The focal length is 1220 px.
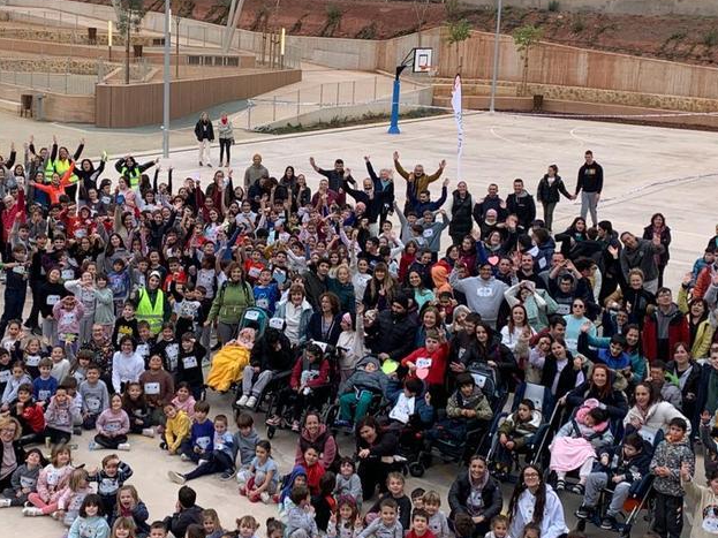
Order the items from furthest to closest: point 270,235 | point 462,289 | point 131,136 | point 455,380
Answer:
point 131,136 > point 270,235 > point 462,289 > point 455,380

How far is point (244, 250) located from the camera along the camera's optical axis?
53.5 feet

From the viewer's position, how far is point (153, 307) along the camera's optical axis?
14756mm

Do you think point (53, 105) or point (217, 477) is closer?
point (217, 477)

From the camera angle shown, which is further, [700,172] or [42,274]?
[700,172]

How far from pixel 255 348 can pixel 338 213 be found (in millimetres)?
6126

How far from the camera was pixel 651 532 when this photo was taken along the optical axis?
33.5ft

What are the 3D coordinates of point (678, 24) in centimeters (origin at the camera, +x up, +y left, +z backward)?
(1158, -1514, -5758)

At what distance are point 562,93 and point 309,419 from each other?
43623 millimetres

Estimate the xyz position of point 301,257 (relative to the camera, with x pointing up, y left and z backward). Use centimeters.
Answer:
(15, 77, -1638)

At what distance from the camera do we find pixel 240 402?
44.2ft

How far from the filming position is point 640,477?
10690mm

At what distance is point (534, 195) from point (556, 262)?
13369mm

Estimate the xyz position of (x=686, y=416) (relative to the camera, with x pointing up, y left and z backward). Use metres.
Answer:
(-1.50, -3.32, -12.22)

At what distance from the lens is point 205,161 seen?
32.3 meters

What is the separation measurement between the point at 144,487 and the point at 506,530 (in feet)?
12.5

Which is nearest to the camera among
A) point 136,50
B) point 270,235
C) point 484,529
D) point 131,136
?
point 484,529

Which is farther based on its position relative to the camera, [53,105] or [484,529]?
[53,105]

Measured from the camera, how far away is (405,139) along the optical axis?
38989mm

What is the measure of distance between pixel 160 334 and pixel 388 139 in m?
25.2

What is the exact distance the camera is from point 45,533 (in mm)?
11046

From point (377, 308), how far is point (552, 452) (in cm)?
374

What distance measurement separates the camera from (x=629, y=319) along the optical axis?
14.0 meters
